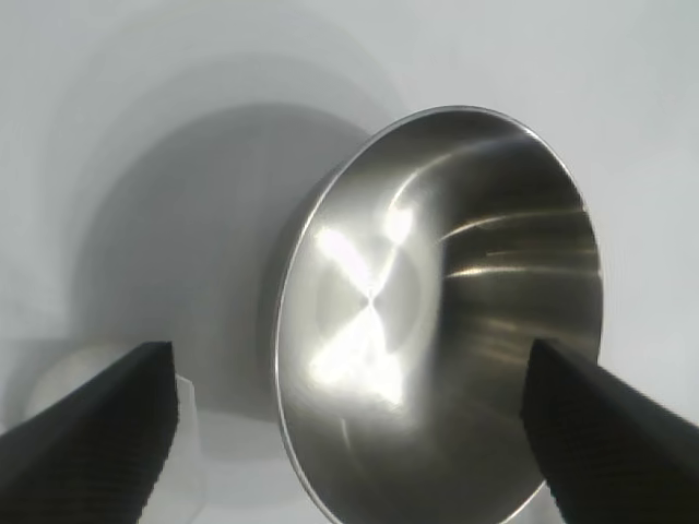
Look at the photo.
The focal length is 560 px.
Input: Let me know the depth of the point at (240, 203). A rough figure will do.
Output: 13 inches
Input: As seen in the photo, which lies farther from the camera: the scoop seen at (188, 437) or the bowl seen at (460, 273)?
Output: the bowl
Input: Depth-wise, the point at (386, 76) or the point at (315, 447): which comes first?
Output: the point at (315, 447)
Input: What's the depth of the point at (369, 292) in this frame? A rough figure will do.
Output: 14 inches
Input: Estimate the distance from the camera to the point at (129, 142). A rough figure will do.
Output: 11 inches
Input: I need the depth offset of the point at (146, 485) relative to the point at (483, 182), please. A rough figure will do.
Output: -9 inches
